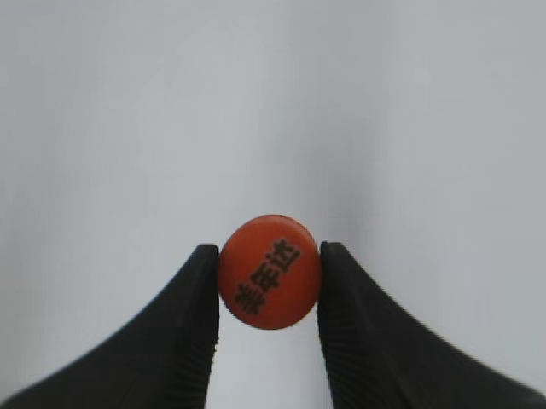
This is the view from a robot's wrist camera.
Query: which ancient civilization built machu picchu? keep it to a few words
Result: the inca
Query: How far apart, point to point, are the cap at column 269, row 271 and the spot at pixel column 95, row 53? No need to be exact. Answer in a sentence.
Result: In the real scene, the cap at column 269, row 271 and the spot at pixel column 95, row 53 are separated by 17 inches, point to point.
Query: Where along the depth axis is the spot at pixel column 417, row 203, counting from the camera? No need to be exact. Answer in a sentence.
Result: In this image, the depth of the spot at pixel column 417, row 203 is roughly 17 inches.
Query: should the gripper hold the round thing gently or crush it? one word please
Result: gently
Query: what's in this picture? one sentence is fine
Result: two dark gripper fingers are on either side of a round orange-red object with dark characters on it, against a plain pale grey background.
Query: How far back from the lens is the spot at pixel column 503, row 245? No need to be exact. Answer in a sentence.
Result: The distance between the lens and the spot at pixel column 503, row 245 is 17 inches.
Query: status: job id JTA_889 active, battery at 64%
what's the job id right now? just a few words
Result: JTA_889
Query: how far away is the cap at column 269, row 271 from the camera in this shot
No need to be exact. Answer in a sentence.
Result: The cap at column 269, row 271 lies at roughly 4 inches from the camera.
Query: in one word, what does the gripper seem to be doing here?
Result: grasping
